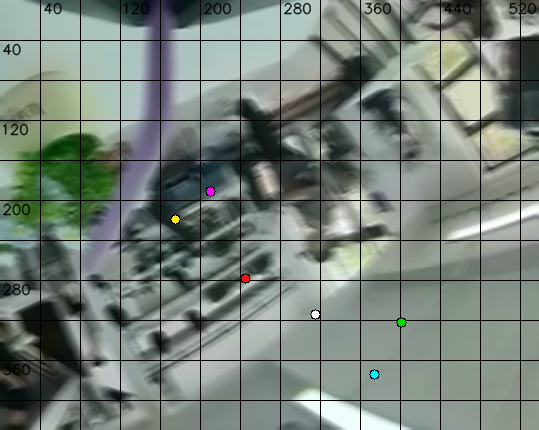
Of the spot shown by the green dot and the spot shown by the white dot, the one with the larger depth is the spot shown by the white dot.
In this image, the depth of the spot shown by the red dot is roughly 3.5 m.
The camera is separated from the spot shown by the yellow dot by 2.4 m.
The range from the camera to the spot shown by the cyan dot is 2.7 m.
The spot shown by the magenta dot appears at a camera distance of 2.6 m.
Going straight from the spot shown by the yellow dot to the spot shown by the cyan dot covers 2.3 m.
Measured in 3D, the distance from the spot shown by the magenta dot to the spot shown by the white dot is 2.5 m.
